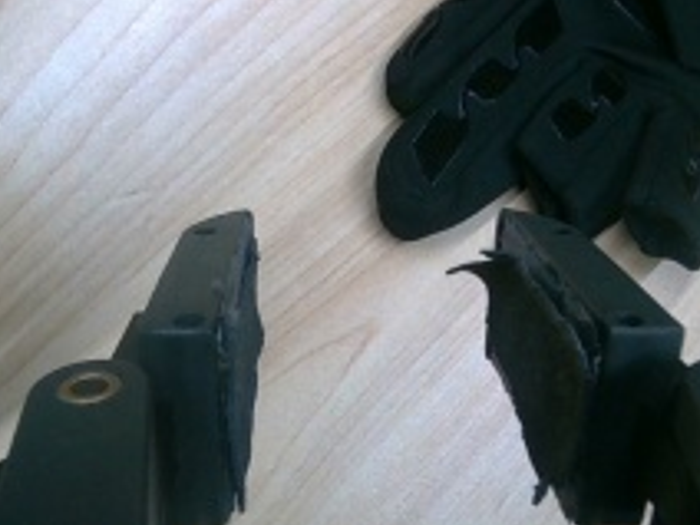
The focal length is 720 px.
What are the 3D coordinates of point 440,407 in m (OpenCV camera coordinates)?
(0.023, 0.037, 0.180)

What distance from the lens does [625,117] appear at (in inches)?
7.81

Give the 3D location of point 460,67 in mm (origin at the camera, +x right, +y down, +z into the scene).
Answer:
(29, -51, 190)

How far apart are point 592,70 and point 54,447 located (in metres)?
0.178

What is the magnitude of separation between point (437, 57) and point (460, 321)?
7.0 cm

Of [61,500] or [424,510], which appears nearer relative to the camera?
[61,500]

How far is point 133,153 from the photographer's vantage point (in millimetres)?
176

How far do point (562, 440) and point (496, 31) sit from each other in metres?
0.138

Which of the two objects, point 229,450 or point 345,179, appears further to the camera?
point 345,179

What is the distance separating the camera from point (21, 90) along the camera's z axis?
17.3 cm

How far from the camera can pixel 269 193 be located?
0.182 meters

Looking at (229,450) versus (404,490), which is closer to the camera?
(229,450)

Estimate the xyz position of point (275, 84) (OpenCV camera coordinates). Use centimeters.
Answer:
(-2.0, -4.7, 19.0)

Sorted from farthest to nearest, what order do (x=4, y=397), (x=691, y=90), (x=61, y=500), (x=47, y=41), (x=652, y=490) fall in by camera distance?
1. (x=691, y=90)
2. (x=47, y=41)
3. (x=4, y=397)
4. (x=652, y=490)
5. (x=61, y=500)

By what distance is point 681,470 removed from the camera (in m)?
0.075

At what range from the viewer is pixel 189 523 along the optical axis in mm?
83

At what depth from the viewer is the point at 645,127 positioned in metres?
0.199

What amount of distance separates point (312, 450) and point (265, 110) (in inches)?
3.45

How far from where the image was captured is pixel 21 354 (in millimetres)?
157

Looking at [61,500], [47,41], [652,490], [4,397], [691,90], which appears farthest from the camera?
[691,90]

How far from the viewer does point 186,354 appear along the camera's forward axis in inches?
3.07

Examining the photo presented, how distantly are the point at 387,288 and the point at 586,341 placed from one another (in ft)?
0.343
